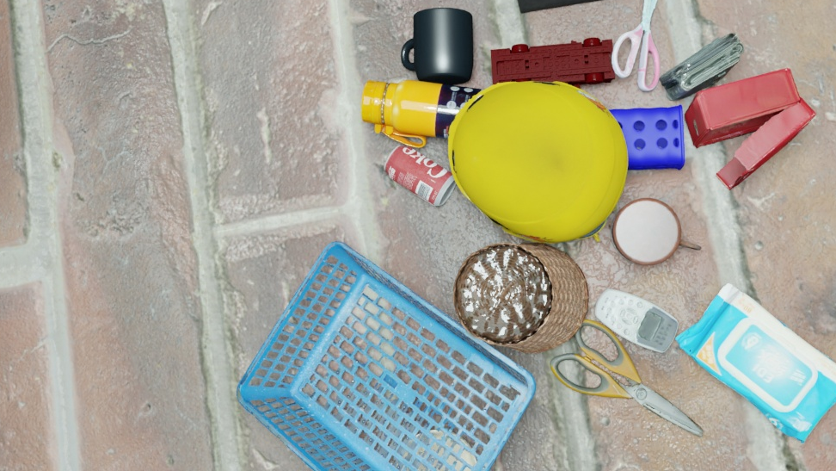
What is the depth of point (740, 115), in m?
0.97
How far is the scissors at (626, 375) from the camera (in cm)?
108.1
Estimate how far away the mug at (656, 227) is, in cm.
105.6
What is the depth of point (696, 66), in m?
1.03
